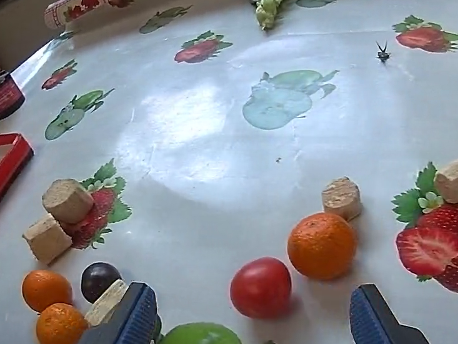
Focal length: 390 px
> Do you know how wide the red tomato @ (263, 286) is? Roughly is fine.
approximately 3 cm
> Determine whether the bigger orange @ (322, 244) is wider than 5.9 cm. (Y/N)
N
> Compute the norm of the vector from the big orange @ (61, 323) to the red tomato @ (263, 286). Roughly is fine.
approximately 12 cm
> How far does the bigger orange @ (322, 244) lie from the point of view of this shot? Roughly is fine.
approximately 19 cm
